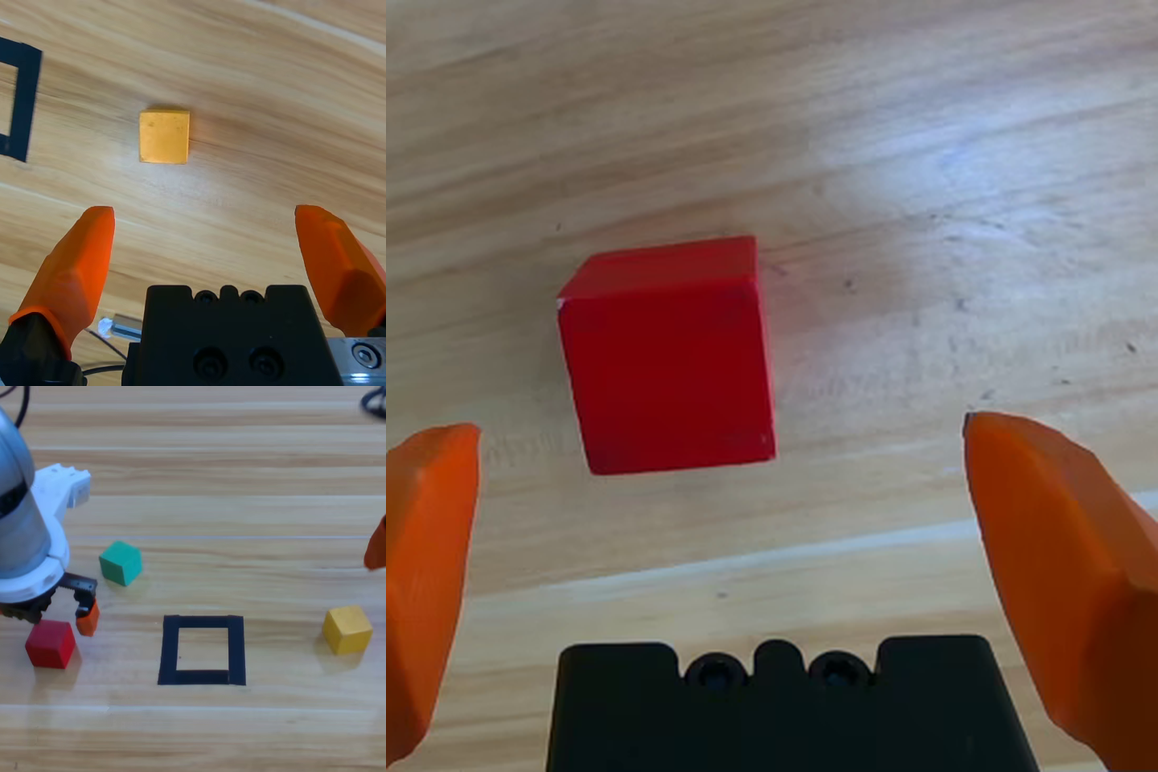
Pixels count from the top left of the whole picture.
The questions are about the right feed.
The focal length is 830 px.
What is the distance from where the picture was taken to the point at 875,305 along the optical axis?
20.3 centimetres

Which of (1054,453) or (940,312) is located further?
(940,312)

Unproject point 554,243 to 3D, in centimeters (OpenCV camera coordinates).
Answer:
(-5.2, -3.5, 19.6)

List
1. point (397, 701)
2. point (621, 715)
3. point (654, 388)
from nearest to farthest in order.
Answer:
1. point (621, 715)
2. point (397, 701)
3. point (654, 388)

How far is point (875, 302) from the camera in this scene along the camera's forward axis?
0.203m

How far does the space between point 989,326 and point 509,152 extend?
12.0 centimetres

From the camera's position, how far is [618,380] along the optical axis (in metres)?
0.164

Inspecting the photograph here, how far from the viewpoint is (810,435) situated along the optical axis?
216 mm

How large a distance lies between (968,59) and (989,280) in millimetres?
49

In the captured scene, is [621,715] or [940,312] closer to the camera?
[621,715]

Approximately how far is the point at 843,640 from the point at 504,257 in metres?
0.142

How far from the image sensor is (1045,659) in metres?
0.113

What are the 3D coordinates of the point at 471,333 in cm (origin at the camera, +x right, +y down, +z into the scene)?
(-7.7, -1.3, 20.4)

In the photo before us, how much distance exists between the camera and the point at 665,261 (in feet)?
0.591

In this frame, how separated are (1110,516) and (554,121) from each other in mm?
142

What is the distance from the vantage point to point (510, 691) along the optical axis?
24.7 cm

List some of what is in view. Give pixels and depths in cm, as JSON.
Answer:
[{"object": "red cube", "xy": [665, 354], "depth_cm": 16.2}]

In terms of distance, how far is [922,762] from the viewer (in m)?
0.070
